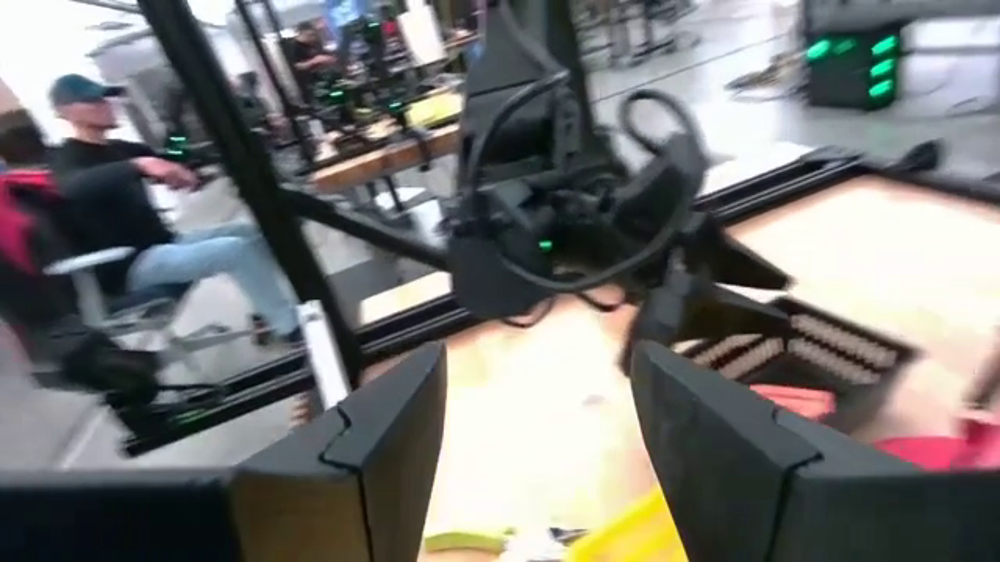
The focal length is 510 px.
**Question:** Which direction along each gripper axis, and how far, to get the fingertips on the yellow tray at pixel (641, 539)?
a. 0.076 metres right; 0.199 metres down; 0.134 metres forward
b. 0.076 metres left; 0.199 metres up; 0.134 metres forward
c. 0.076 metres right; 0.199 metres up; 0.134 metres forward
d. 0.076 metres left; 0.199 metres down; 0.134 metres forward
**Answer:** a.

